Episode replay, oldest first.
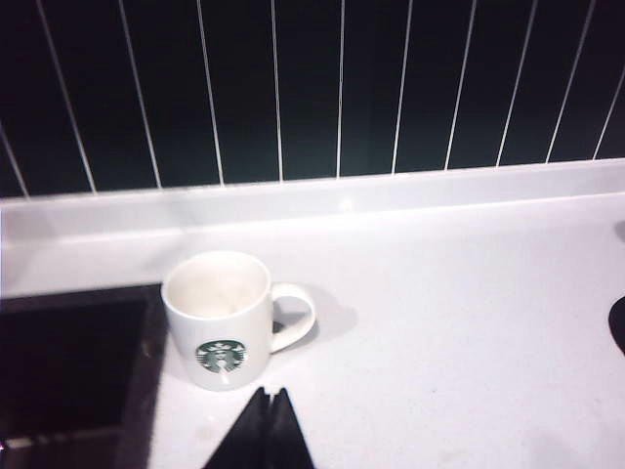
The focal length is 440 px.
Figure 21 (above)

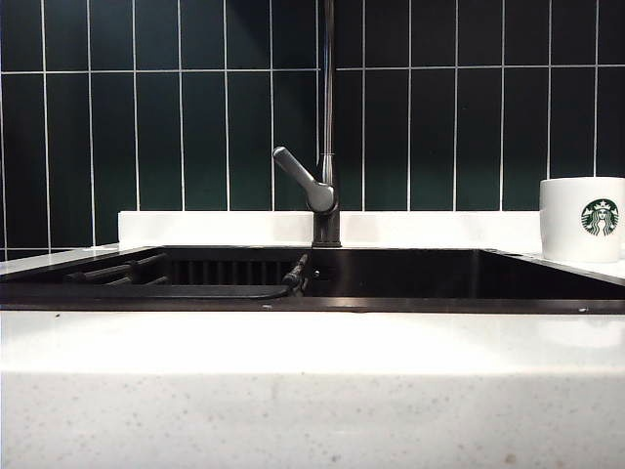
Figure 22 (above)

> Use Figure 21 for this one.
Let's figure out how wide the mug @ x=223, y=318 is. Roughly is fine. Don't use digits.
four inches
